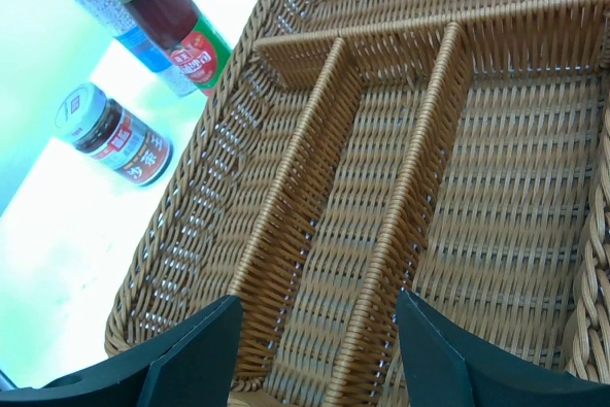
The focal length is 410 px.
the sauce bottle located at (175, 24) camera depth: 0.343 metres
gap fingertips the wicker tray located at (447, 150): 0.163 metres
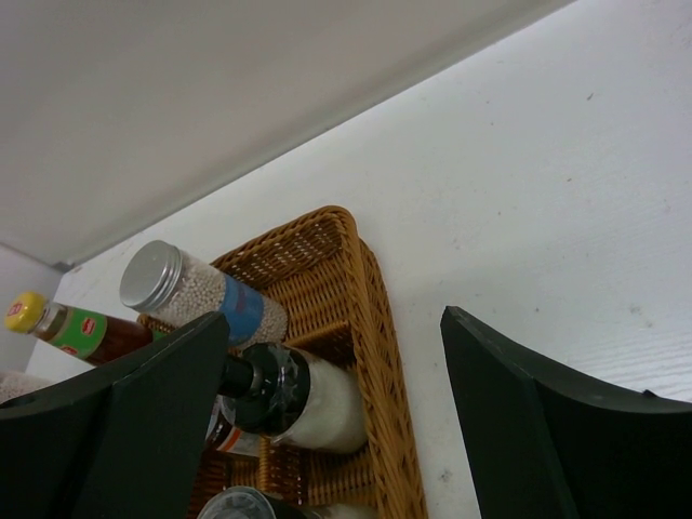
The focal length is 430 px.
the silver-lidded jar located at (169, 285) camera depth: 0.320 metres
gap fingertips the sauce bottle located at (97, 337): 0.302 metres
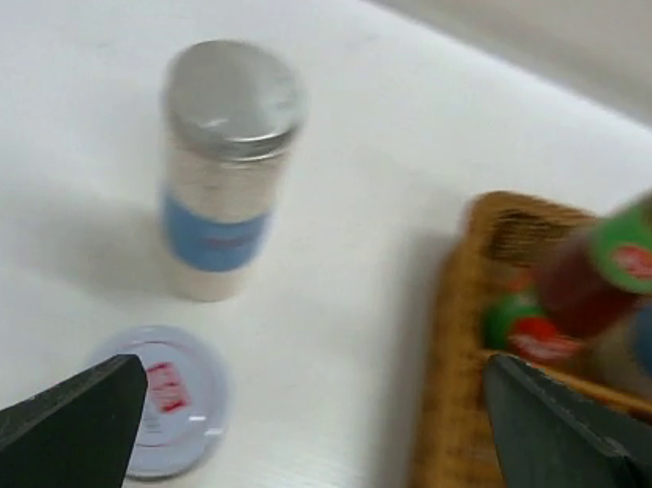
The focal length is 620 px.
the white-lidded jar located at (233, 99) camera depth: 0.257 metres
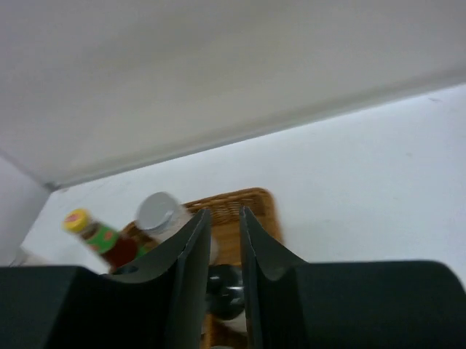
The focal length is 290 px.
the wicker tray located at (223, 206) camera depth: 0.490 metres
